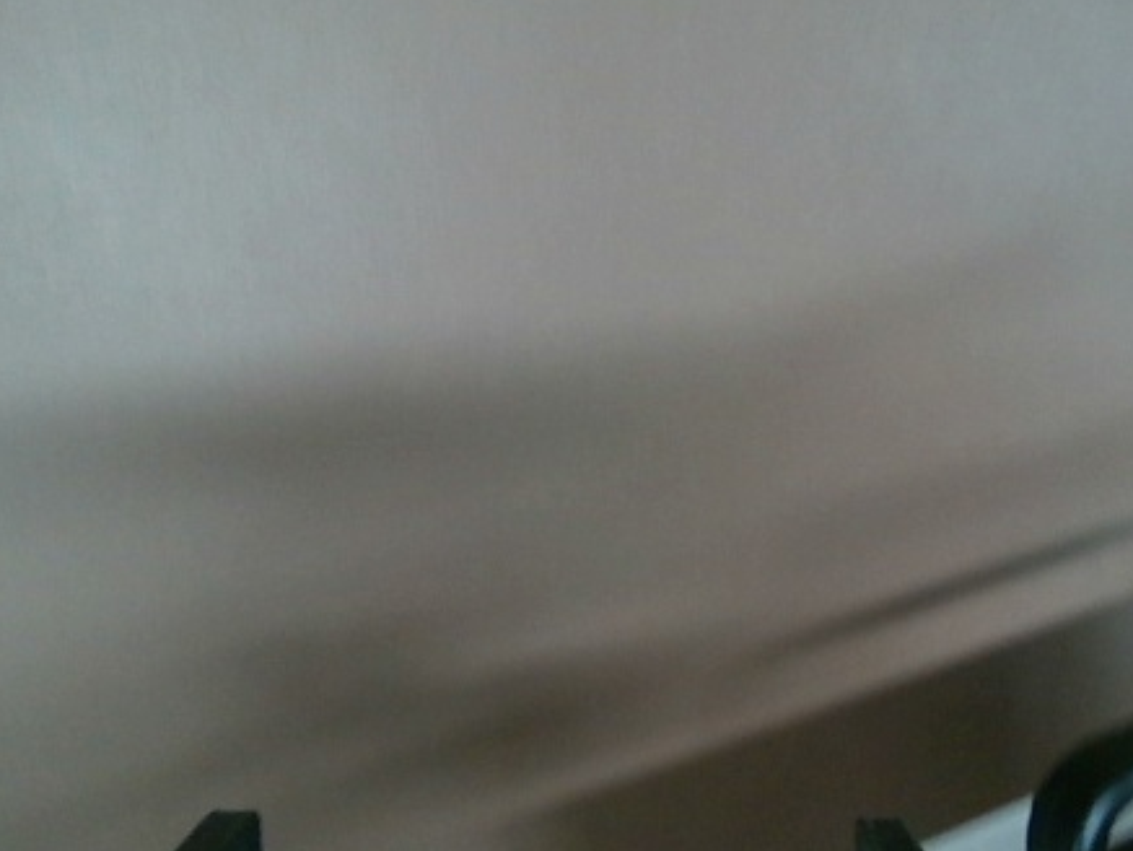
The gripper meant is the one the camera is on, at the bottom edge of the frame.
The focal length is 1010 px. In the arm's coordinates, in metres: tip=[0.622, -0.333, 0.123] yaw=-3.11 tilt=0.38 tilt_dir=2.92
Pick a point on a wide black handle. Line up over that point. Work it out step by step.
Wide black handle: at (1131, 758)
Where the gripper would land: (418, 598)
Gap right in the image ≈ 0.112 m
Gap up in the image ≈ -0.004 m
Image right, in the arm's axes = (cos(yaw), sin(yaw)) = (cos(-3.11), sin(-3.11)) = (-1.000, -0.032)
Image up, in the arm's axes = (-sin(yaw), cos(yaw)) = (0.032, -1.000)
Move = gap right × image right + gap up × image up = 0.112 × (-1.000, -0.032) + (-0.004) × (0.032, -1.000) = (-0.112, 0.000) m
New position = tip + move = (0.622, -0.333) + (-0.112, 0.000) = (0.510, -0.333) m
Distance to move = √((-0.112)² + 0.000²) = 0.112 m
Lined up before the move (within 0.02 m)? 0.112 ≥ 0.02, so no
